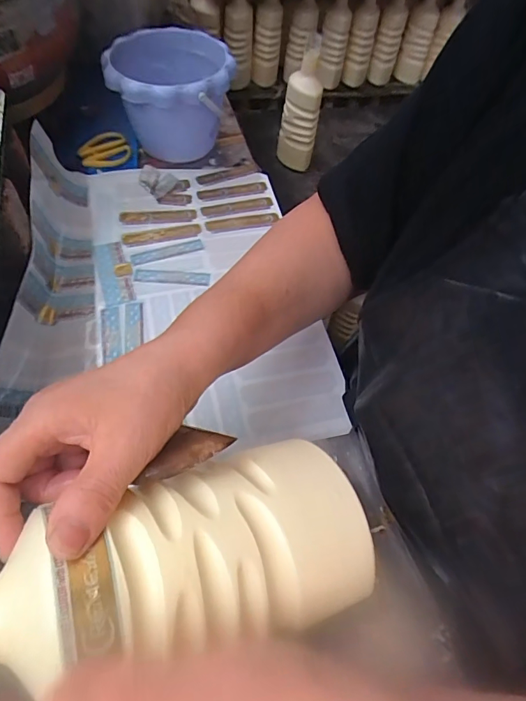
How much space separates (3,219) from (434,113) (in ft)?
1.14

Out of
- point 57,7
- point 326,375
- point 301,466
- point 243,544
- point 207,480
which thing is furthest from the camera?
point 57,7

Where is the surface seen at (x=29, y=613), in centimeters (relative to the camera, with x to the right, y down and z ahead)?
(-10.0, 11.3, 18.8)

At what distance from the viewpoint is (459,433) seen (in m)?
0.26

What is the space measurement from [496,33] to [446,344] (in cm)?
16.2

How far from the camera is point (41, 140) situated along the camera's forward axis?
48.1 centimetres

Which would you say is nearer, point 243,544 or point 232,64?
point 243,544

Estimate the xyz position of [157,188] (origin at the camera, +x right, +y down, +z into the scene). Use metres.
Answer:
(-0.137, -0.212, 0.573)

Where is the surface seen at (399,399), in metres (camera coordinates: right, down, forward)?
(0.089, 0.032, 0.286)

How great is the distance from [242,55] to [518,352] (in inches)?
50.47

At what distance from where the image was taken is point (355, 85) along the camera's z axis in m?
1.39

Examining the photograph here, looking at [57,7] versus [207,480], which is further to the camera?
[57,7]

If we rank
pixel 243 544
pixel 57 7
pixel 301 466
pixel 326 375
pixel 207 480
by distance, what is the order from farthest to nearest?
1. pixel 57 7
2. pixel 326 375
3. pixel 301 466
4. pixel 207 480
5. pixel 243 544

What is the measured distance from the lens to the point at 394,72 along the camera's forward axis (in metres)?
1.30

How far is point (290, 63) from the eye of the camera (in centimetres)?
132.6

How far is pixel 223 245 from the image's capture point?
526mm

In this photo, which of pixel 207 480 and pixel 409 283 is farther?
pixel 409 283

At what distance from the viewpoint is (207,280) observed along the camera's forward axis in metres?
0.49

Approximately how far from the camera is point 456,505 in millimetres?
263

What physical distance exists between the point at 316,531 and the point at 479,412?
11.4cm

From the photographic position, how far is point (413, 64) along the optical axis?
1297 mm

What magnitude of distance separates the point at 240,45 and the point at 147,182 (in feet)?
2.82

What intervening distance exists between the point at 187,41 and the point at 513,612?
67.7cm
